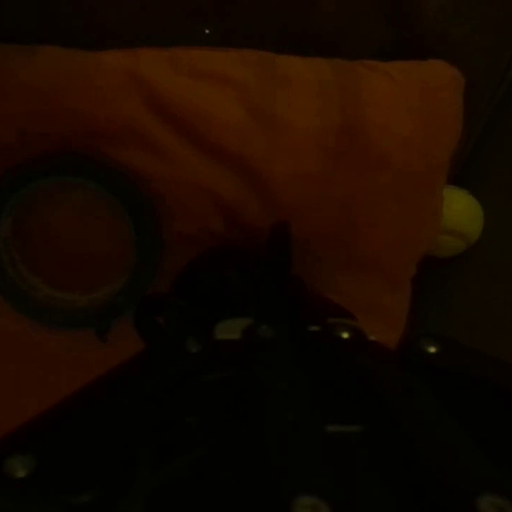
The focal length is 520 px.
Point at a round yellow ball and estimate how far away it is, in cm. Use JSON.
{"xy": [462, 222], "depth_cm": 40.8}
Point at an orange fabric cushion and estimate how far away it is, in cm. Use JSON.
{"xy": [273, 136], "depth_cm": 31.1}
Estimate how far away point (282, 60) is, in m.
0.33
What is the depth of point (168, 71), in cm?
31.6
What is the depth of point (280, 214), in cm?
32.0
